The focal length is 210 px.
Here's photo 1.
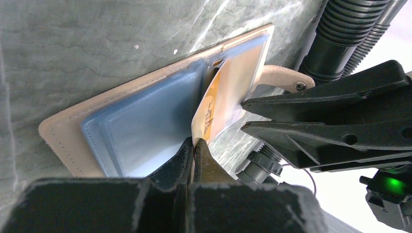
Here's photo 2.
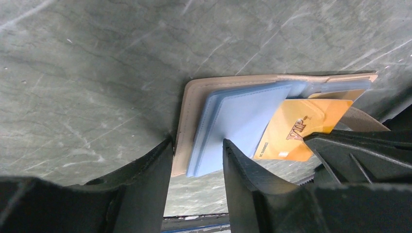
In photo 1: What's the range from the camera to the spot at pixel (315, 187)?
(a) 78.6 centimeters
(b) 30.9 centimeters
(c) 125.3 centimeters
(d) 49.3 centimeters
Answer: (a)
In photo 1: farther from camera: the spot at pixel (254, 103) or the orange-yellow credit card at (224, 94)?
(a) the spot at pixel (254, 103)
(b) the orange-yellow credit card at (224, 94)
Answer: (a)
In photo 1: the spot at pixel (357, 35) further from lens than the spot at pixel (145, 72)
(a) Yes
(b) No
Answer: (a)
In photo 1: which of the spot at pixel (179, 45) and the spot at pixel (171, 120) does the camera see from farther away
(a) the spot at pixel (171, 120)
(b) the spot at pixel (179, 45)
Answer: (a)
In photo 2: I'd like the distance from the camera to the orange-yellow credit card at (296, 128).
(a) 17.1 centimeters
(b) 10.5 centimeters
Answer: (a)
